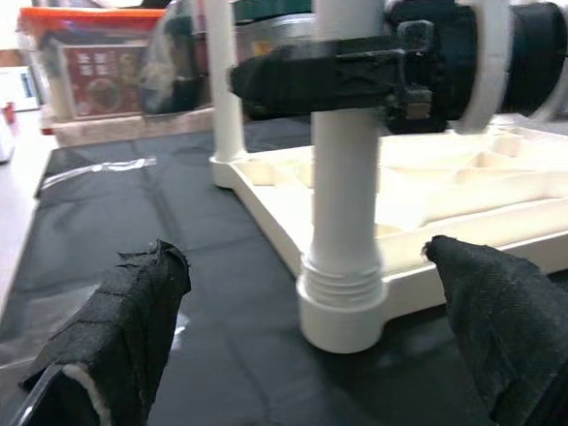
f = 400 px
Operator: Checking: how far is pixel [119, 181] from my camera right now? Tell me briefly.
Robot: About 58.8 centimetres from the camera.
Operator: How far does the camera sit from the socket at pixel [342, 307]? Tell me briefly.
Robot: I'd estimate 23.8 centimetres.
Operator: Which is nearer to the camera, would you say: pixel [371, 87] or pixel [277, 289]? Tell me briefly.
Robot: Closer: pixel [371, 87]
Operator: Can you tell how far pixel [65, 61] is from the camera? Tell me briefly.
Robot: Looks like 103.2 centimetres.
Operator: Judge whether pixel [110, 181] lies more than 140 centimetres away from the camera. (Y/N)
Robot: N.
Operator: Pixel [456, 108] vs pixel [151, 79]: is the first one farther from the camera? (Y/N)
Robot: N.
